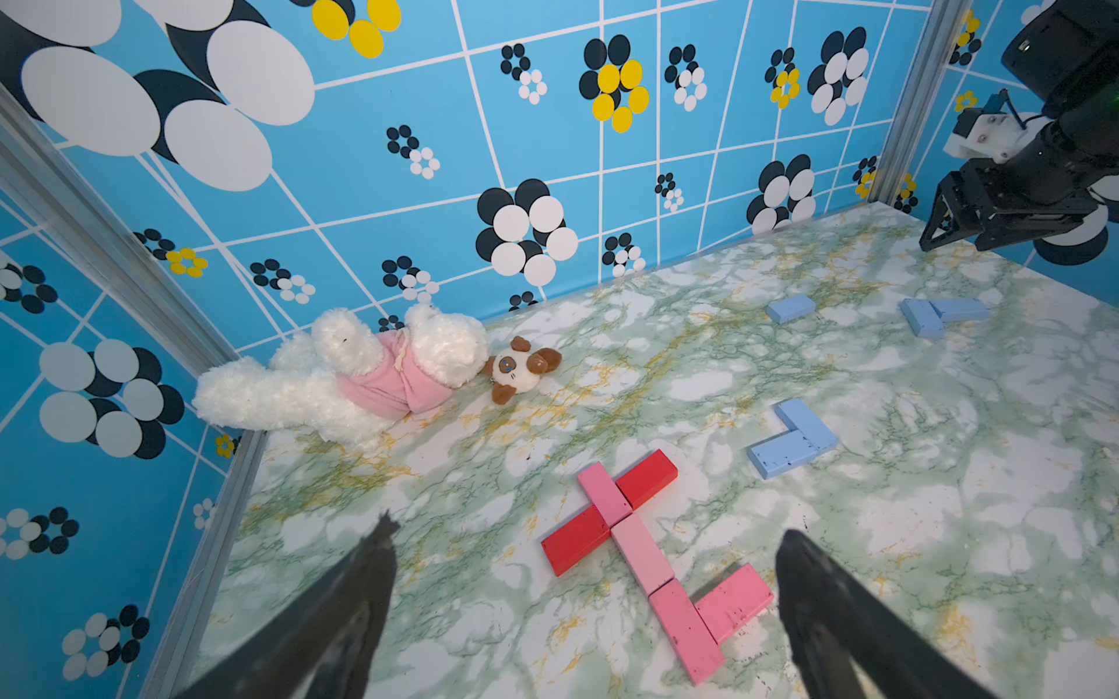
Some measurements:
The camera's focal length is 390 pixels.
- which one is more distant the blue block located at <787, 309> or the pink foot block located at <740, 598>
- The blue block
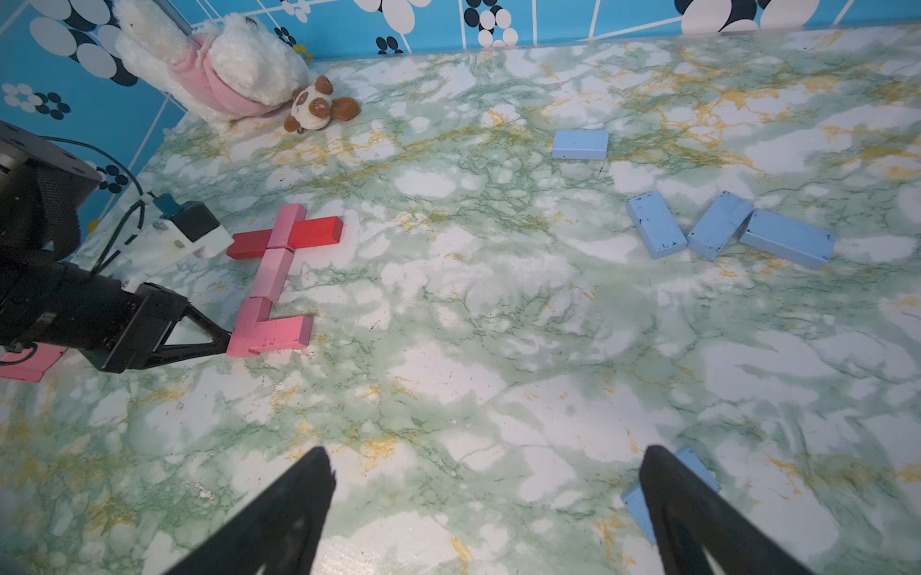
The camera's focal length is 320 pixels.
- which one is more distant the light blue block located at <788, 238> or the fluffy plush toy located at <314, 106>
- The fluffy plush toy
